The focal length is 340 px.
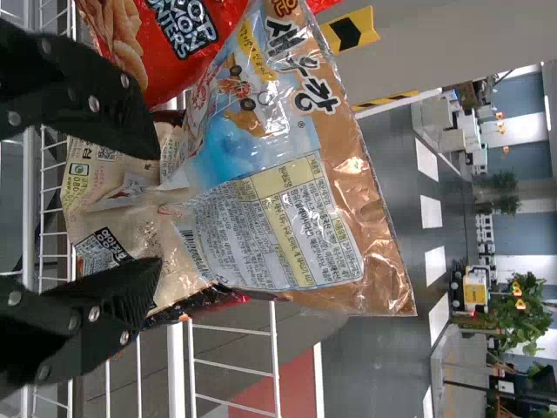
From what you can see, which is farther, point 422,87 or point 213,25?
point 422,87

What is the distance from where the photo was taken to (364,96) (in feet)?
6.220

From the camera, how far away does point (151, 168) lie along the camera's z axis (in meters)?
0.197

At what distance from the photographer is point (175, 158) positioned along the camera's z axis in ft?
0.616

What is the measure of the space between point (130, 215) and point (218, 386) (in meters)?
0.463

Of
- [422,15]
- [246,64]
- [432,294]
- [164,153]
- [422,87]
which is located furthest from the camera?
[432,294]

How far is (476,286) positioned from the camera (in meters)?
6.352

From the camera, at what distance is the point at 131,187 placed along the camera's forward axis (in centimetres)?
19.3

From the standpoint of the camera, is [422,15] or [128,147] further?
[422,15]

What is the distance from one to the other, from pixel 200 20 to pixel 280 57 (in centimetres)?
10.4

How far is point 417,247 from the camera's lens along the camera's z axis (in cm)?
478.6

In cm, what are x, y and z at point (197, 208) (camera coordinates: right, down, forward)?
(-4.1, 0.1, 16.7)

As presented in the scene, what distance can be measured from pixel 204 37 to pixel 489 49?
1.637 m

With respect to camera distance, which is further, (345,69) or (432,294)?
(432,294)

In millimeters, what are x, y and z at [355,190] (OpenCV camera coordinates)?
(30, -7, 140)

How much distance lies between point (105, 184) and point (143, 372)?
1.109ft

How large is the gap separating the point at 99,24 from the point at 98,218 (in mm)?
130

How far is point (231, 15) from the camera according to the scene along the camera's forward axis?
0.674 feet

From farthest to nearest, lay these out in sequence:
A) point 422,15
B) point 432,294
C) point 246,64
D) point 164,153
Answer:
point 432,294 > point 422,15 > point 164,153 > point 246,64

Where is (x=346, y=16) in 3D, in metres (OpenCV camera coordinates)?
(0.251, -0.742, 1.325)

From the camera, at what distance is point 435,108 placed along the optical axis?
5.237 m

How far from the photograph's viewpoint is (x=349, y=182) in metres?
0.139

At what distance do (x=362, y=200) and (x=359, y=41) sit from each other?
4.501 feet
